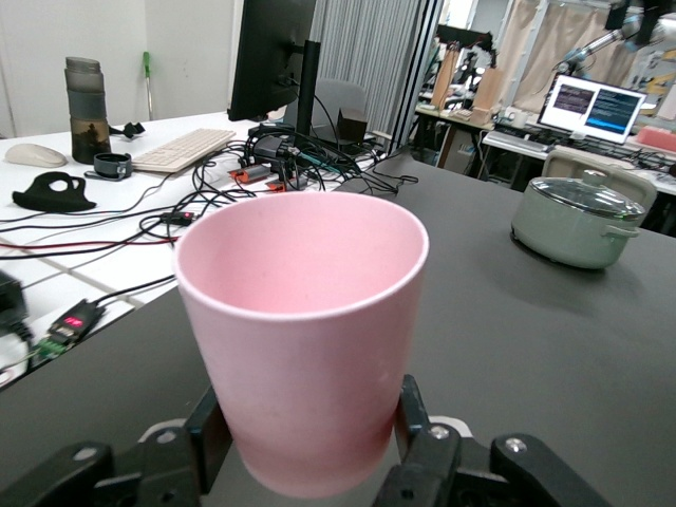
Give me the longest visible dimension of the pink cup. Measure in inches. Digits only.
3.7
For my lab report, what is the width of the pink cup (inches)? Digits only.
2.3
